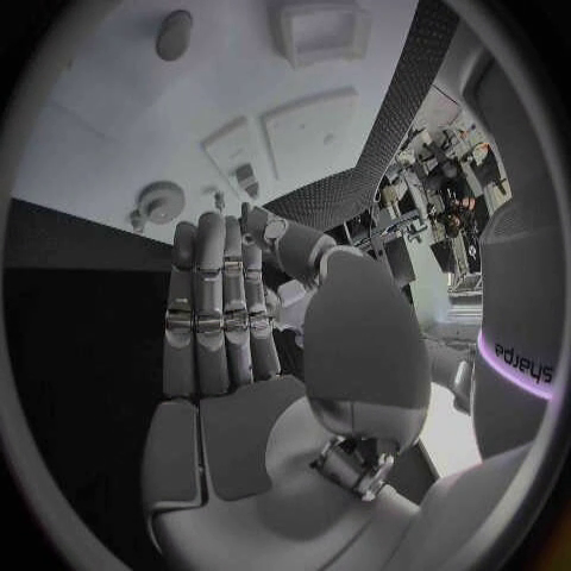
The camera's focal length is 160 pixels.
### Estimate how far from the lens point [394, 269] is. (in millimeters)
Looks like 1126 mm.

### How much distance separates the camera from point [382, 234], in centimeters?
Point [382, 234] sits about 118.3 cm away.

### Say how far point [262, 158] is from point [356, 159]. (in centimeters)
Straight line: 19.5 cm.

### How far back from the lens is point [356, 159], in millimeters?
That's 257 mm.

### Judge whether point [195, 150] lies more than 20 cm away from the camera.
No

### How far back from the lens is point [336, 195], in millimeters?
It's about 389 mm away.

